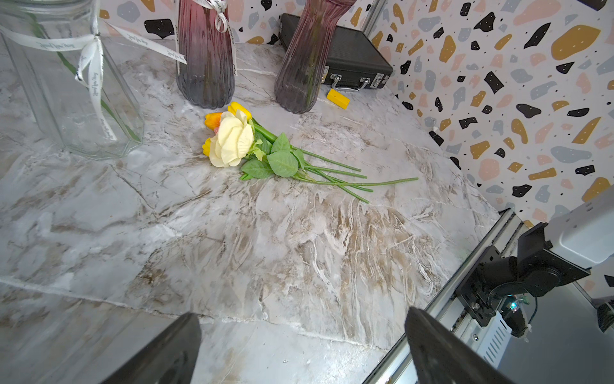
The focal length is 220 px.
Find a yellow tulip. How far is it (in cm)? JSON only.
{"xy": [208, 143], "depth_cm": 33.5}
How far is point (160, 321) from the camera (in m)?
0.243
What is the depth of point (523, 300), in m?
0.453
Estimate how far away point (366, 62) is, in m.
0.596
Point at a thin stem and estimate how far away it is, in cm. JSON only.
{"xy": [318, 168], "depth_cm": 43.4}
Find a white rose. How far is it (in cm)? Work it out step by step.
Position in the image: (231, 143)
Edges: (217, 134), (250, 147)
Apparent span = √((250 − 217)² + (147 − 134)²) = 35 px
True span ≈ 4.8 cm
Distance = focal length × true span / apparent span = 220 × 4.8 / 35 = 30.2 cm
